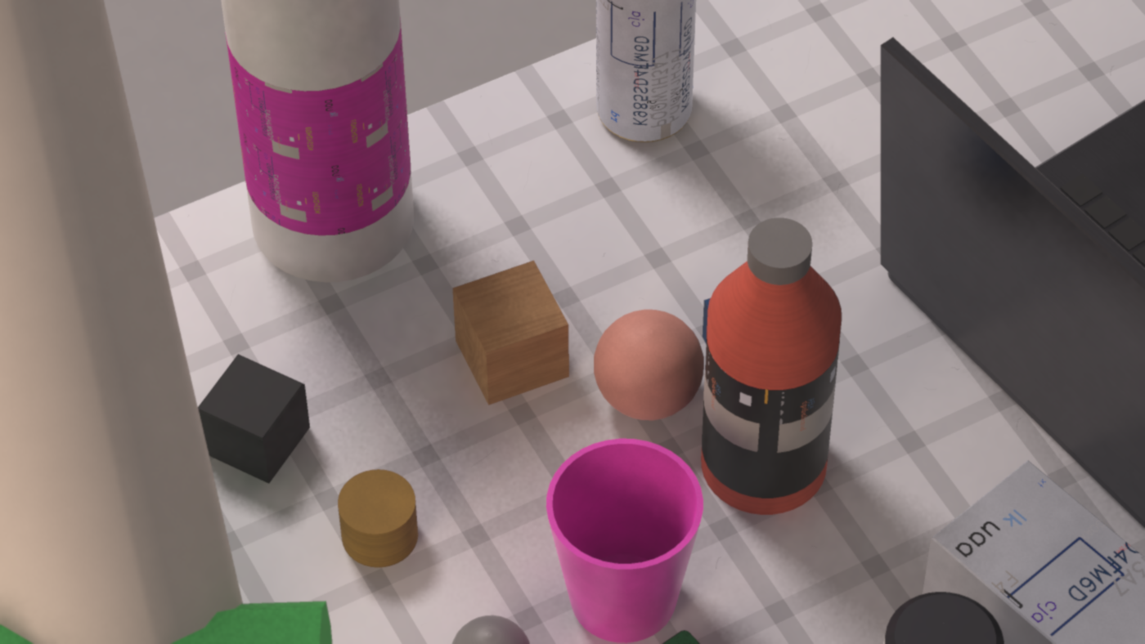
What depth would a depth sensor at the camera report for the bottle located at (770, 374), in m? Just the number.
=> 1.54
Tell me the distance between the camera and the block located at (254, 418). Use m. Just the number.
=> 1.62
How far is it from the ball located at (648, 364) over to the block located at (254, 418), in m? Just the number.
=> 0.20
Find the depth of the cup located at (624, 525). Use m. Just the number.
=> 1.60
